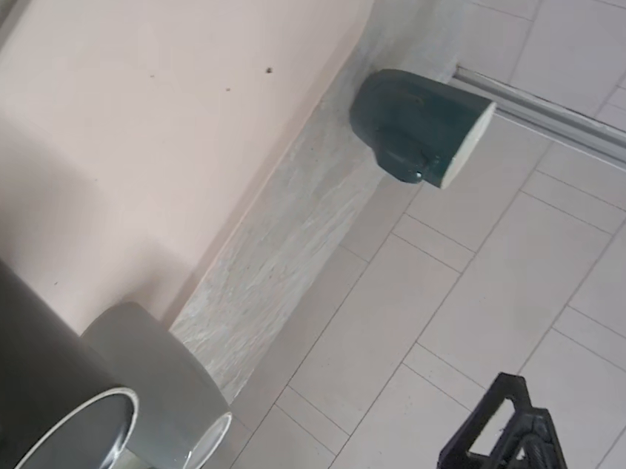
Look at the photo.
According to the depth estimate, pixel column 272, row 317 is 72.5 centimeters from the camera.
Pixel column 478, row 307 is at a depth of 86.8 centimeters.
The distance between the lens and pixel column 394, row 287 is 88.5 centimeters.
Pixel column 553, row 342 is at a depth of 84.9 centimeters.
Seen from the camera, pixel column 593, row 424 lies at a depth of 82.0 centimeters.
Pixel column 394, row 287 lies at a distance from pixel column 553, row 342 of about 22.5 centimeters.
